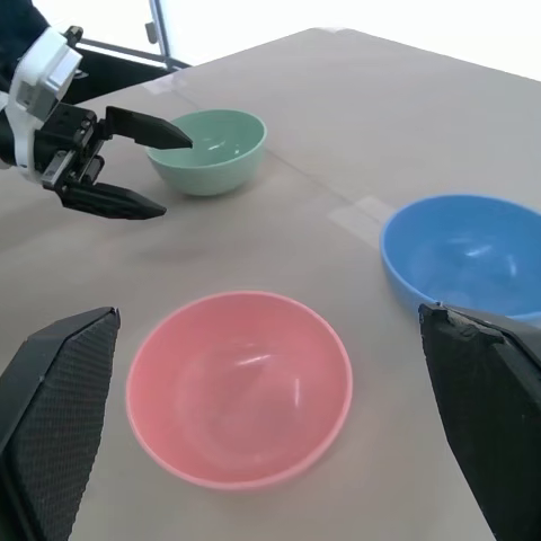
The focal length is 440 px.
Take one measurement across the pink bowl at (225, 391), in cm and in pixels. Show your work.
True size ≈ 12.7 cm
Endpoints: (126, 391), (351, 391)
Size in the image = 351 − 126 = 225 px
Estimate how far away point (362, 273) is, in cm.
38.0
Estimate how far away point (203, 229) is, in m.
0.447
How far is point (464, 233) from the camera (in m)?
0.367
